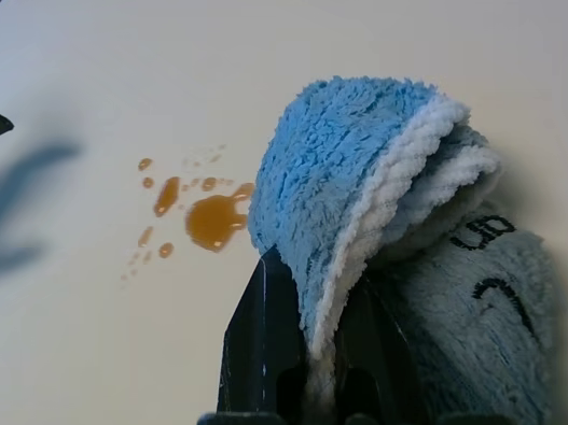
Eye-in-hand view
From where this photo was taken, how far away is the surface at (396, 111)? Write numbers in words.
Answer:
Eleven centimetres.
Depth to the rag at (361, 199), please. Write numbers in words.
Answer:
Nine centimetres.
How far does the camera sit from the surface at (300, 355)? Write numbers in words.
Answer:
Eight centimetres.
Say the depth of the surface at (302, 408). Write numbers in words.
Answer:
Eight centimetres.
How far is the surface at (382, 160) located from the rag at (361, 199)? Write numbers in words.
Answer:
One centimetre.
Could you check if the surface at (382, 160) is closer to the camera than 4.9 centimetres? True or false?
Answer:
False.
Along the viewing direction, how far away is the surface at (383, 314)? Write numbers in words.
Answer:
Nine centimetres.
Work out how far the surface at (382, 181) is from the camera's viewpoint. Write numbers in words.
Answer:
Nine centimetres.
